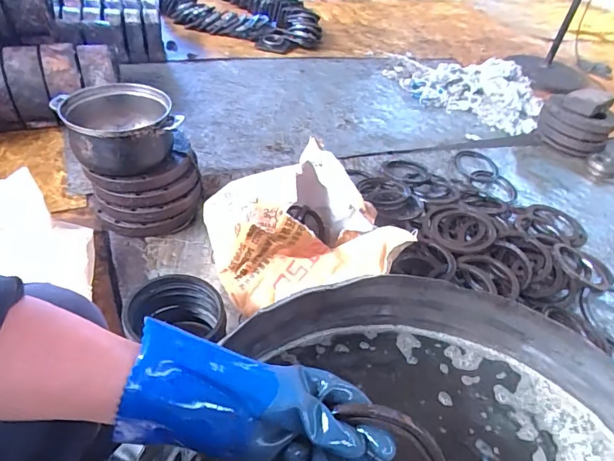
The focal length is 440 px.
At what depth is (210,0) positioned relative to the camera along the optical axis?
2.294 m

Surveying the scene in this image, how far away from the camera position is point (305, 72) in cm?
162.3

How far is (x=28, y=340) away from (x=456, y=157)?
3.883 feet

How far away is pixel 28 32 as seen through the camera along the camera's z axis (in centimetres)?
122.4

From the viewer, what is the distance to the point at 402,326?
57.7 cm

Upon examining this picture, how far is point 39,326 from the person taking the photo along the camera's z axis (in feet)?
1.025

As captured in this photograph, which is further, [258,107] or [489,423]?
[258,107]

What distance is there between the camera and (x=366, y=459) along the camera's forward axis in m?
0.343

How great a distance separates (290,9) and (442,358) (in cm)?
162.4

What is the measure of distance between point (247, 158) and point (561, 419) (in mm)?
971

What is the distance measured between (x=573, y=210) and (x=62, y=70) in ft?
4.739

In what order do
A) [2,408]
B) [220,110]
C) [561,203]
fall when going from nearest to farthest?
[2,408], [561,203], [220,110]

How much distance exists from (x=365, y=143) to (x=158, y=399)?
1.139m

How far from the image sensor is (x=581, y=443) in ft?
1.633

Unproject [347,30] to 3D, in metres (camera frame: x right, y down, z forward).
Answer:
(0.173, -0.851, 1.881)

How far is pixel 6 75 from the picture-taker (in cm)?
116.9

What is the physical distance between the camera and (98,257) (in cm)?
96.2

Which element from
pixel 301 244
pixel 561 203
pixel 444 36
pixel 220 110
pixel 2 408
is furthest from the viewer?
pixel 444 36

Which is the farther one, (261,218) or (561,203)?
(561,203)

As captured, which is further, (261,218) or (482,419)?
(261,218)

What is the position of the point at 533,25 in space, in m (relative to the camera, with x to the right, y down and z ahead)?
(1.229, -1.107, 2.392)

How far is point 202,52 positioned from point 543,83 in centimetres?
129.7

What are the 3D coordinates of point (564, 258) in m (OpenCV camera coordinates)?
(0.592, 0.065, 1.014)
